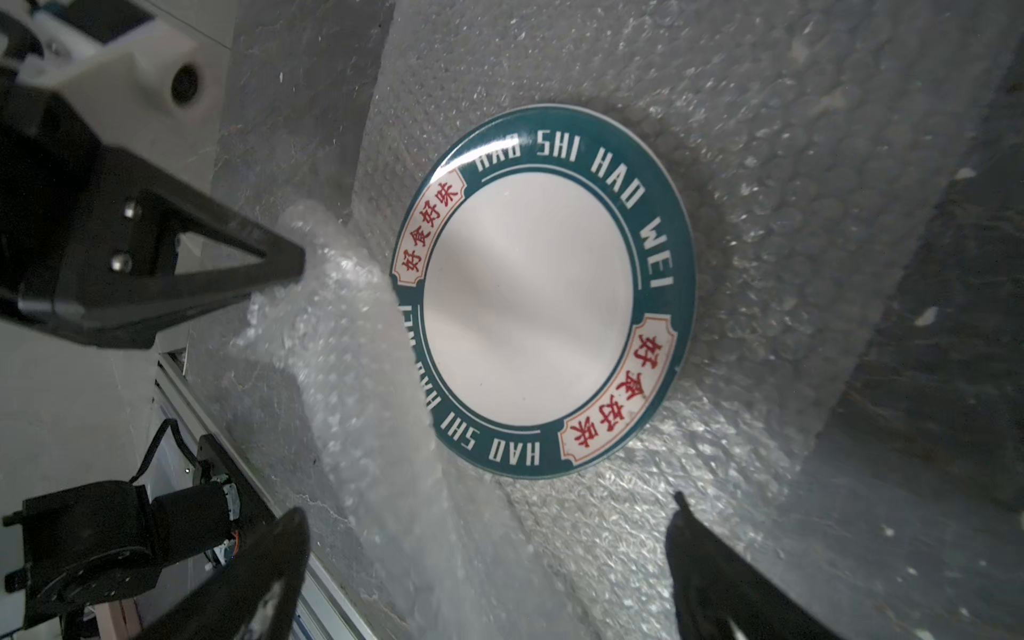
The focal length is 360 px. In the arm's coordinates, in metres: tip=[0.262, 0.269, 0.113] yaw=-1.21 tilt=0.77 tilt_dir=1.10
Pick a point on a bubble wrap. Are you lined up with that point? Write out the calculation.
Bubble wrap: at (805, 110)
Spot straight below the gripper: (602, 450)
Gap right in the image ≈ 0.081 m
Gap up in the image ≈ 0.134 m
Image right, in the arm's axes = (cos(yaw), sin(yaw)) = (cos(-1.21), sin(-1.21)) = (0.353, -0.936)
Image up, in the arm's axes = (-sin(yaw), cos(yaw)) = (0.936, 0.353)
Move = gap right * image right + gap up * image up = 0.081 * (0.353, -0.936) + 0.134 * (0.936, 0.353) = (0.154, -0.029) m
Goal = tip + move = (0.262, 0.269) + (0.154, -0.029) = (0.416, 0.240) m
Distance to move = sqrt(0.154^2 + (-0.029)^2) = 0.157 m
Lined up (within 0.02 m)? 0.157 >= 0.02, so no
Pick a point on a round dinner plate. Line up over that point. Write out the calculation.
Round dinner plate: at (545, 274)
Spot straight below the gripper: (602, 450)
Gap right in the image ≈ -0.033 m
Gap up in the image ≈ 0.083 m
Image right, in the arm's axes = (cos(yaw), sin(yaw)) = (cos(-1.21), sin(-1.21)) = (0.353, -0.936)
Image up, in the arm's axes = (-sin(yaw), cos(yaw)) = (0.936, 0.353)
Move = gap right * image right + gap up * image up = -0.033 * (0.353, -0.936) + 0.083 * (0.936, 0.353) = (0.066, 0.060) m
Goal = tip + move = (0.262, 0.269) + (0.066, 0.060) = (0.328, 0.329) m
Distance to move = sqrt(0.066^2 + 0.060^2) = 0.089 m
Lined up before the move (within 0.02 m)? 0.089 >= 0.02, so no
